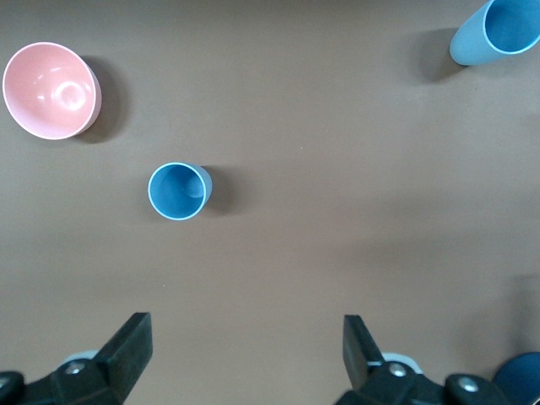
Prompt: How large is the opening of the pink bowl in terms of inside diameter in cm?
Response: 13 centimetres

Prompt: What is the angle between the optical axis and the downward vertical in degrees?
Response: 10 degrees

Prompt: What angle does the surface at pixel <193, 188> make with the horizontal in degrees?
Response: 8 degrees

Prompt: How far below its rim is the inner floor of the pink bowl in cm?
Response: 5 centimetres

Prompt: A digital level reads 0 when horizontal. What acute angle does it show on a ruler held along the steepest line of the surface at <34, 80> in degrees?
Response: 46 degrees

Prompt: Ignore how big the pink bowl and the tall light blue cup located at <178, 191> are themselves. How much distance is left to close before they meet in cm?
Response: 12 centimetres

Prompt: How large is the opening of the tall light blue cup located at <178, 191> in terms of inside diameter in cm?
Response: 7 centimetres

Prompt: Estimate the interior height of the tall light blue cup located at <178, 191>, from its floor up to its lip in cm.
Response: 10 centimetres

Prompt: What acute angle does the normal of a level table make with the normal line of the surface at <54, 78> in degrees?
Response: 19 degrees

